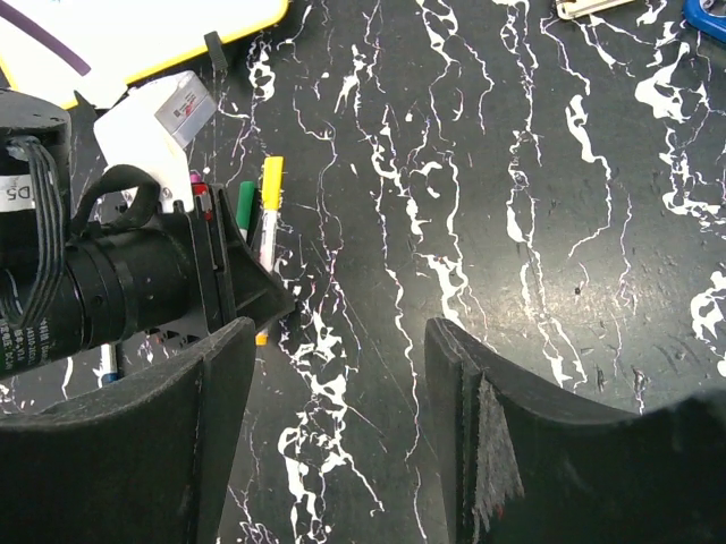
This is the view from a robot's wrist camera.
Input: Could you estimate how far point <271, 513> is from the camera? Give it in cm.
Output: 32.4
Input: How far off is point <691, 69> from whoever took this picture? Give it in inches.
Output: 11.7
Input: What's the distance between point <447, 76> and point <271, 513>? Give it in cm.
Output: 35.8
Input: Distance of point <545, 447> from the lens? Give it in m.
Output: 0.058
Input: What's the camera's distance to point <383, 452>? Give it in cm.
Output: 30.9
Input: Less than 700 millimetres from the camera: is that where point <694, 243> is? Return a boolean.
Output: True
